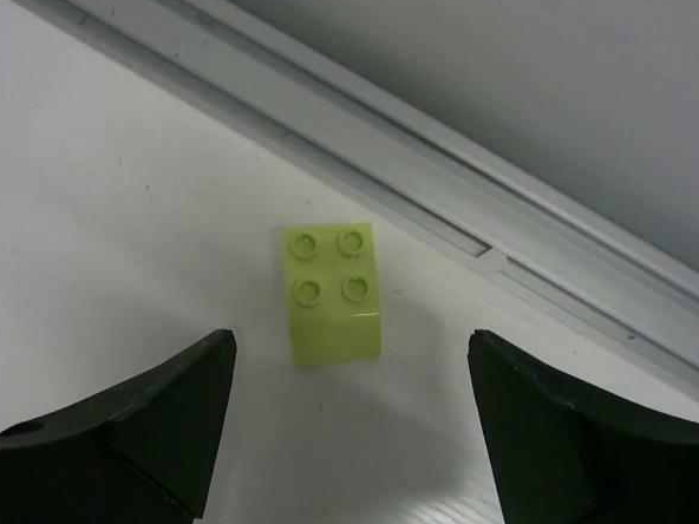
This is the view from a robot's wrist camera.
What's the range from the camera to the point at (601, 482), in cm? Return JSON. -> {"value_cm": 6.9}
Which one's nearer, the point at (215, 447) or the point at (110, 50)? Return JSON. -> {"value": "point at (215, 447)"}
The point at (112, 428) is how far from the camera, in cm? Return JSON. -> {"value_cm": 7.7}
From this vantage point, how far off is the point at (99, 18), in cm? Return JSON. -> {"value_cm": 21.2}
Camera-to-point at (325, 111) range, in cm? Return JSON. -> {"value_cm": 20.3}
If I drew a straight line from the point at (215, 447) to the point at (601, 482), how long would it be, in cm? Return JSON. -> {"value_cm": 10.0}
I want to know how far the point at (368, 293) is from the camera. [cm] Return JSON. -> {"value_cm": 16.1}
